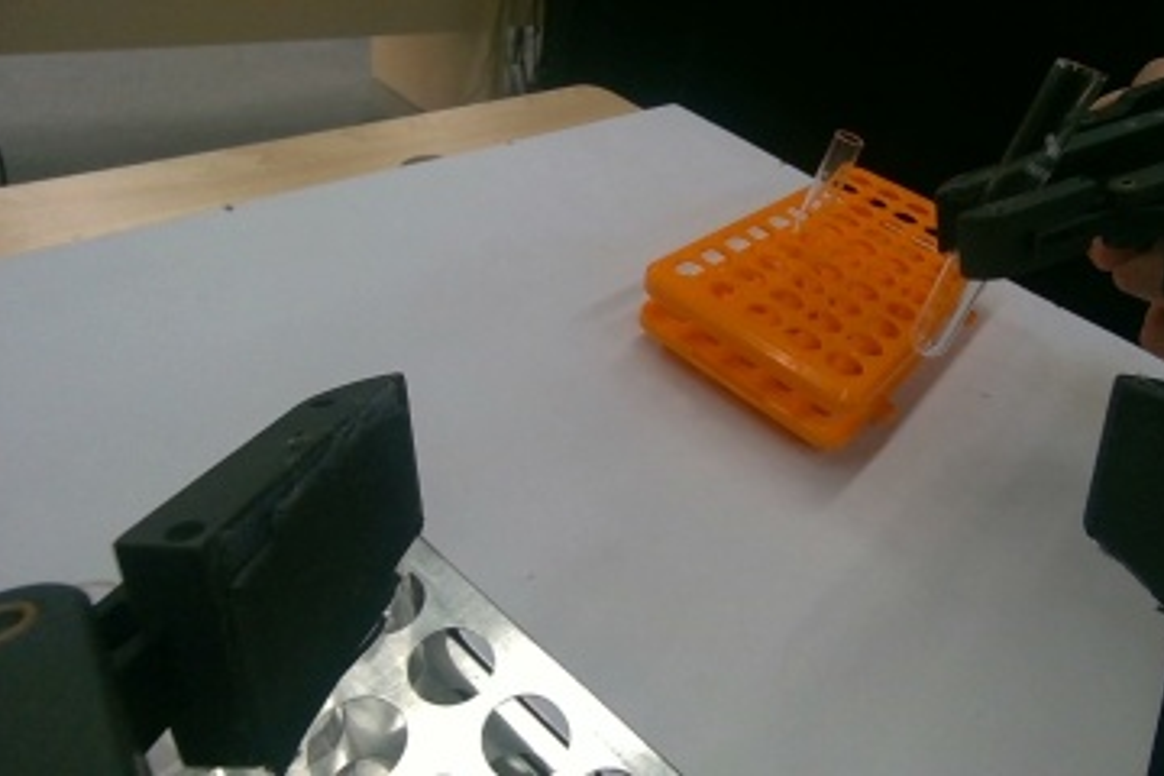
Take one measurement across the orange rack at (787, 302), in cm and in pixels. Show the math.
Actual size ≈ 12.6 cm
Edges: (727, 227), (920, 356)
Size in pixels = √((920 - 727)² + (356 - 227)²) = 232 px
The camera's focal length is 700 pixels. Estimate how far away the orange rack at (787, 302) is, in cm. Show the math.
Depth = focal length · actual size / size in pixels = 700 · 12.6 / 232 = 38.0 cm
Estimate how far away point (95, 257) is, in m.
0.335
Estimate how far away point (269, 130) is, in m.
1.729
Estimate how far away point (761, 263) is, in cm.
37.7
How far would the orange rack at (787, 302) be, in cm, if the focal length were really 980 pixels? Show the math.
Depth = focal length · actual size / size in pixels = 980 · 12.6 / 232 = 53.2 cm
